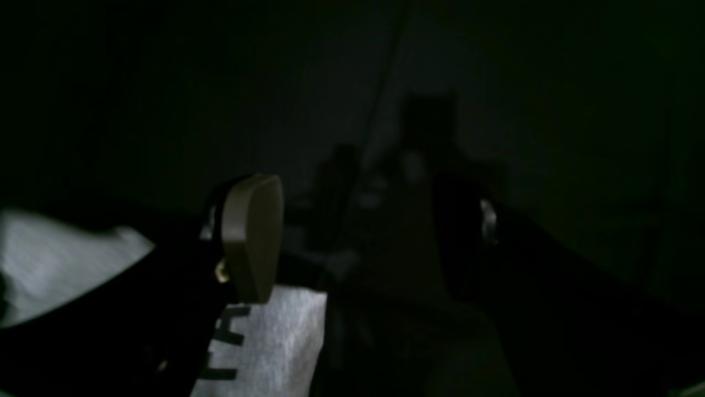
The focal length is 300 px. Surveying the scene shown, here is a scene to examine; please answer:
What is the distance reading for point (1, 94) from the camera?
0.229 meters

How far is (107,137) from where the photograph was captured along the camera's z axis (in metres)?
0.226

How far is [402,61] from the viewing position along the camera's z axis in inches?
9.14

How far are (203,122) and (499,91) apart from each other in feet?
0.744

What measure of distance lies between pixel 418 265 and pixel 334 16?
0.201m

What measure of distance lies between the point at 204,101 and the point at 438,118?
0.178 metres

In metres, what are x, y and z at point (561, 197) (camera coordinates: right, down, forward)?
(0.157, -0.002, 0.225)

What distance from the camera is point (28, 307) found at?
188 millimetres

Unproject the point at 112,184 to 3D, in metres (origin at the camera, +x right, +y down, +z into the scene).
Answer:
(-0.179, -0.011, 0.224)

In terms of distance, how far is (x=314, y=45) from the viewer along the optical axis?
0.761ft

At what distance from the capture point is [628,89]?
0.232m

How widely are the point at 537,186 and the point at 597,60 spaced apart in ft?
0.368

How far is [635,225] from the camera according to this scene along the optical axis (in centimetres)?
22.4

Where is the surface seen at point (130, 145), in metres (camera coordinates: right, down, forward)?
(-0.166, -0.040, 0.225)

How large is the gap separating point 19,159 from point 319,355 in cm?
27.3

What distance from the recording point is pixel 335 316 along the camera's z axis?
0.217 meters

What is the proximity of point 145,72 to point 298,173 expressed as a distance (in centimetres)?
14.2

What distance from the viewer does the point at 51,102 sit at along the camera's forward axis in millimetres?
228
